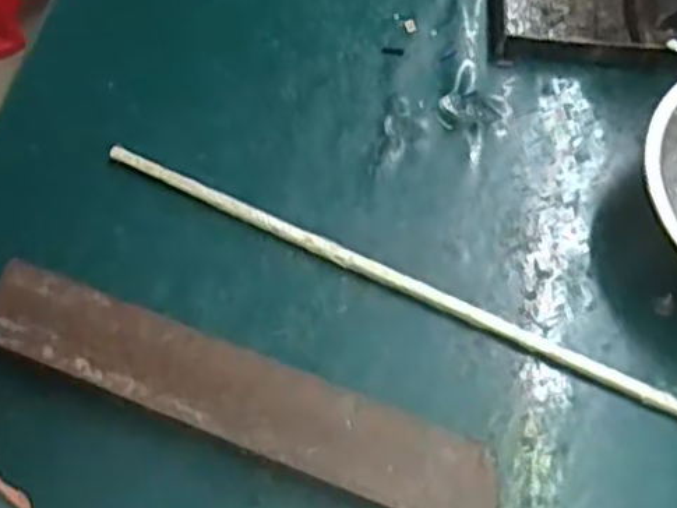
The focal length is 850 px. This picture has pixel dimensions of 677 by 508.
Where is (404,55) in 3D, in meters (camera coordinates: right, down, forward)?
(0.031, -0.096, 0.403)

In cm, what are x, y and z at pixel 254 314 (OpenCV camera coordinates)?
(-3.5, 2.4, 34.4)

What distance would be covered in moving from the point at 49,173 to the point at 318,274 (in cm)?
12.7

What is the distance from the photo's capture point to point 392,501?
0.985 ft

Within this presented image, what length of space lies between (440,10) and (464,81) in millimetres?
44

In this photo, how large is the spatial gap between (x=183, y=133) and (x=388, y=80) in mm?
100

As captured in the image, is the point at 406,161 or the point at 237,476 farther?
the point at 406,161

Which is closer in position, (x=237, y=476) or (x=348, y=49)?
(x=237, y=476)

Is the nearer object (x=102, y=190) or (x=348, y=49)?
(x=102, y=190)

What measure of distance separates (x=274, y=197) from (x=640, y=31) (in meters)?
0.19

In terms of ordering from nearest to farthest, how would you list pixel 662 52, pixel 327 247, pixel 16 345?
pixel 16 345 < pixel 327 247 < pixel 662 52

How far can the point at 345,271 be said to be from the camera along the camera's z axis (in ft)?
1.15

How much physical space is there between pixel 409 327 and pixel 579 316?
68mm

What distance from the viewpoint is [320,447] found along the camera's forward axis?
0.31 m

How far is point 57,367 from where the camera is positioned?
0.31 meters

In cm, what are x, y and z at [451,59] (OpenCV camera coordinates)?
(5.3, -9.3, 40.1)

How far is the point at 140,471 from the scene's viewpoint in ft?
1.02

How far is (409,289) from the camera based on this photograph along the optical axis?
0.34 meters

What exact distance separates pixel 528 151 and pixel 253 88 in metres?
0.13

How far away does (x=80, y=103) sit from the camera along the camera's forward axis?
0.38 meters

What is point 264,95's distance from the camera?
0.40 m

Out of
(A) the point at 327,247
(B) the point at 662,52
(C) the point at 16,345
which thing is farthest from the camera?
(B) the point at 662,52

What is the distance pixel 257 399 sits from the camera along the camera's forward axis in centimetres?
31.0
